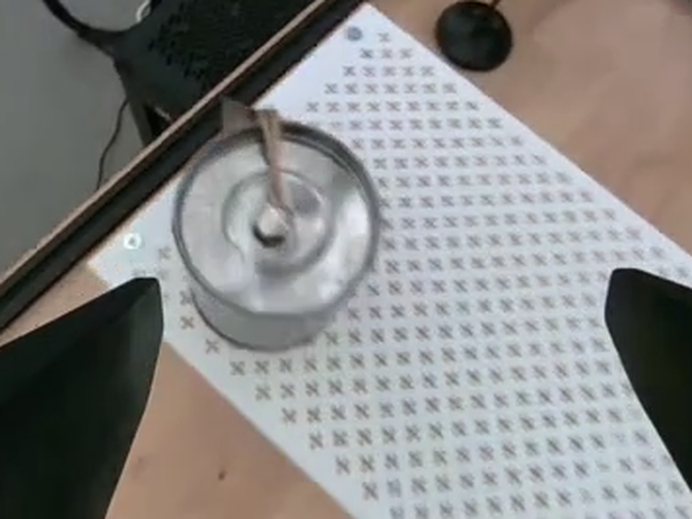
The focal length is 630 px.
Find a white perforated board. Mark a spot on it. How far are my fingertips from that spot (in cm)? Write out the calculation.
Where the fingertips would meet: pixel (380, 295), depth ~ 11.0 cm
White perforated board: pixel (453, 411), depth ~ 29.2 cm
Ahead = object depth - fingertip depth = 29.2 - 11.0 = 18.2 cm
Right of the fingertips ~ 5.1 cm
Down from the fingertips ~ 8.6 cm
Straight-line distance = sqrt(ahead**2 + right**2 + down**2) = sqrt(18.2**2 + 5.1**2 + 8.6**2) = 20.8 cm
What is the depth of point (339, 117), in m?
0.343
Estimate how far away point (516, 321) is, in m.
0.312
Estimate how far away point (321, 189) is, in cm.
22.8
